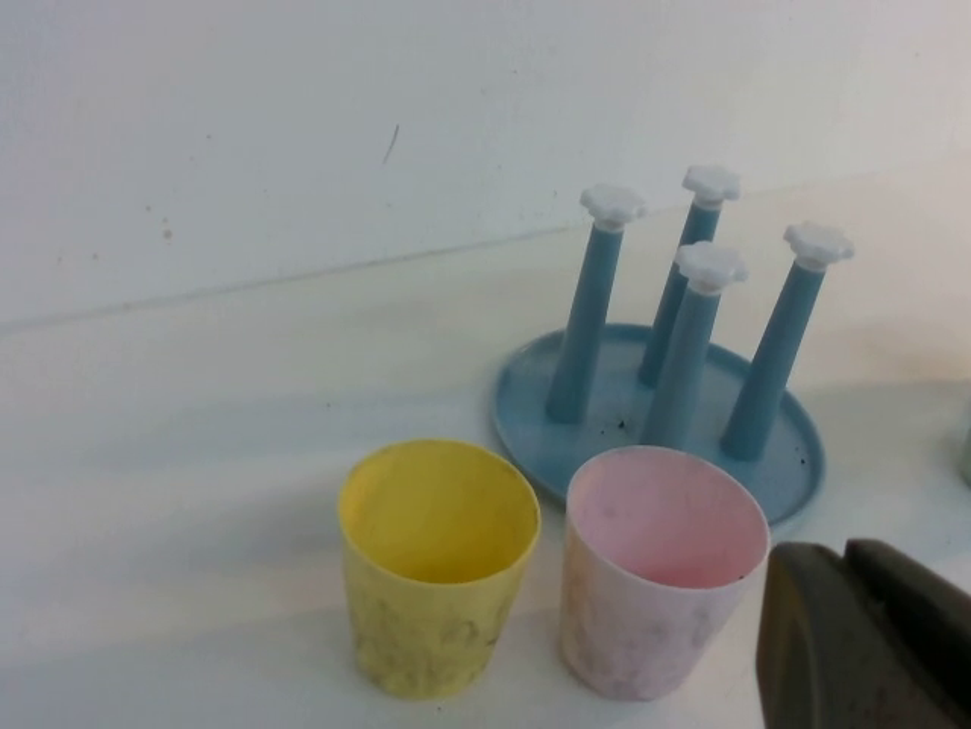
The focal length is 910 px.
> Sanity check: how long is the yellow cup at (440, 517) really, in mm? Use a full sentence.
The longest measurement of the yellow cup at (440, 517) is around 99mm.
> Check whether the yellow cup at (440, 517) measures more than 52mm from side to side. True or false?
true
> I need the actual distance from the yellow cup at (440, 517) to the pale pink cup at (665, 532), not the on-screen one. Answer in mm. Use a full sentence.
A straight line from the yellow cup at (440, 517) to the pale pink cup at (665, 532) would be 94mm long.
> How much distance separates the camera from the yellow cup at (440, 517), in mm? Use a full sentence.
In camera coordinates, the yellow cup at (440, 517) has a depth of 384mm.
